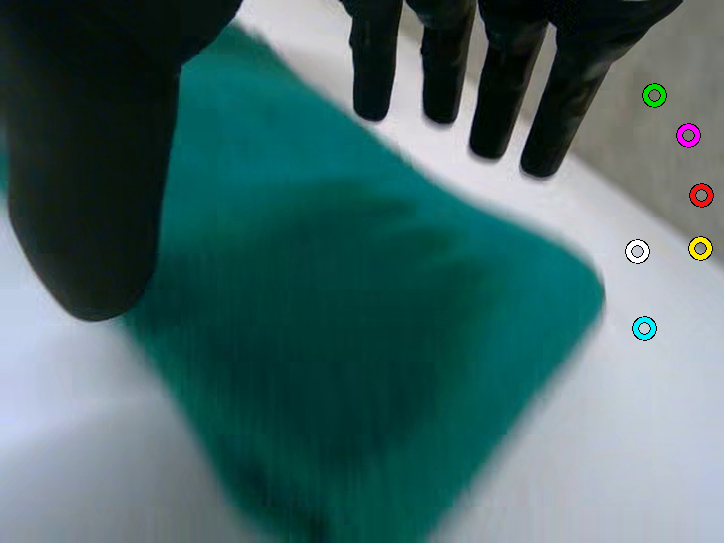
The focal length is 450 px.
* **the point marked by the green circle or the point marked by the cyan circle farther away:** point marked by the green circle
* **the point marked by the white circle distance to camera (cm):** 47.3
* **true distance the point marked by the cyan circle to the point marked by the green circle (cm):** 30.2
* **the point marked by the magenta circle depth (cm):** 50.7
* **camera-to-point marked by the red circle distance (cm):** 50.9
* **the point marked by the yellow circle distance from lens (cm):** 51.7
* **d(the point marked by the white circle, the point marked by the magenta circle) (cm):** 16.1
